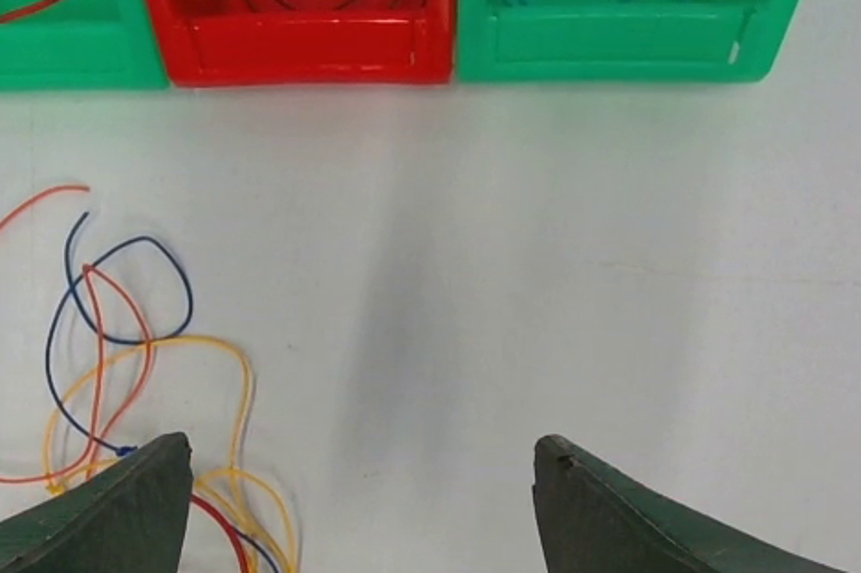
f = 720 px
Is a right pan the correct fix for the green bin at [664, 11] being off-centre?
yes
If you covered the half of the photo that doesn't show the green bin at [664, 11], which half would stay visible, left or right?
right
